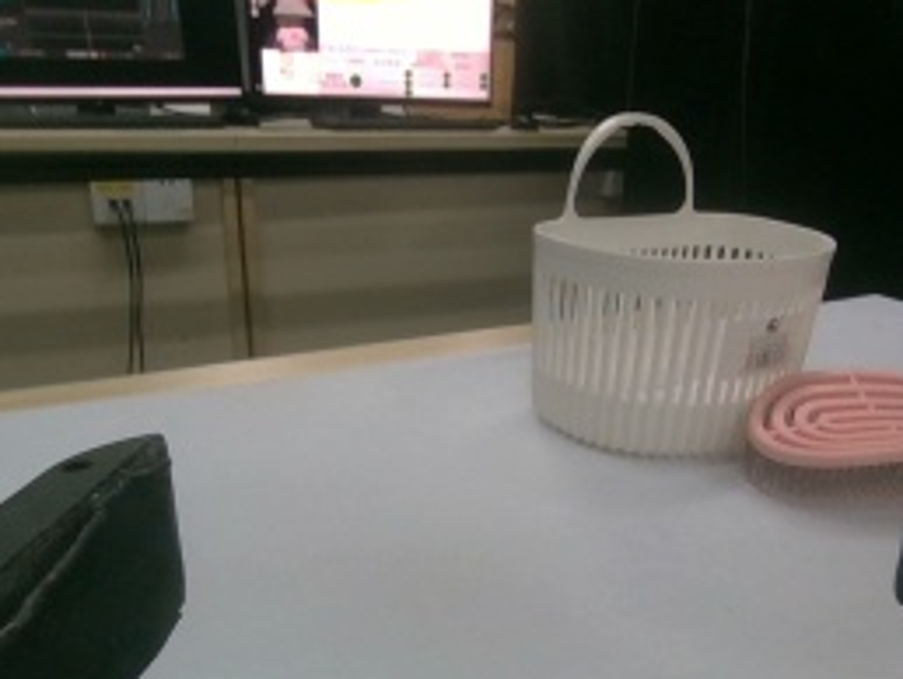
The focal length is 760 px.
Input: Any idea how wide the basket seen at (677, 295) is?
Output: 13.9 cm
